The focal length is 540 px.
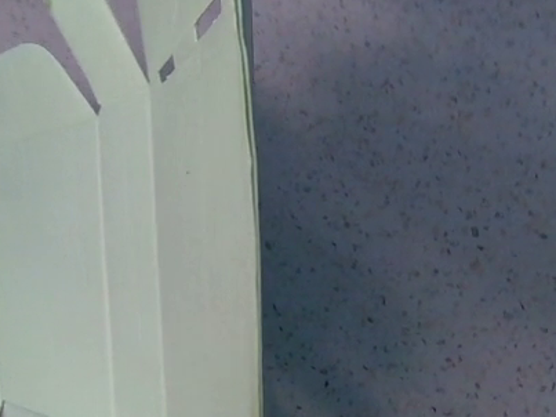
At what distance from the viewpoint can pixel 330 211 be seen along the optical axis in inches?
10.76

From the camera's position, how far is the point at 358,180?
0.906ft

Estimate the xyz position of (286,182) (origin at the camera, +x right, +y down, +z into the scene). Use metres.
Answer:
(0.004, -0.013, 0.286)

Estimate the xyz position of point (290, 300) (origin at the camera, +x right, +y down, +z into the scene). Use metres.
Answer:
(0.006, 0.045, 0.261)

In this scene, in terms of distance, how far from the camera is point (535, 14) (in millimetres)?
284

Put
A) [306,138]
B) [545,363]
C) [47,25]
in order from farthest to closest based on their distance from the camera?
[47,25] > [306,138] > [545,363]

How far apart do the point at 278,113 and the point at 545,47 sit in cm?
13.7

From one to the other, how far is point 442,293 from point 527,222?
4.9 cm

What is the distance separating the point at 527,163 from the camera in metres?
0.26

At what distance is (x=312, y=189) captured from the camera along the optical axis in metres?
0.28

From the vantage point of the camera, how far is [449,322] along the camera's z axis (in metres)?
0.24

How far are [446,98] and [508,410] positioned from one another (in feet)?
0.49

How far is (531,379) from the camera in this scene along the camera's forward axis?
220mm

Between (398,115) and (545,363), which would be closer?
(545,363)

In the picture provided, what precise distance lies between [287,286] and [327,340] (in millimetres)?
33

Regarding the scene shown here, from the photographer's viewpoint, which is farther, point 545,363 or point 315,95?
point 315,95

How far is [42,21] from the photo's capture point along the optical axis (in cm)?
39.0
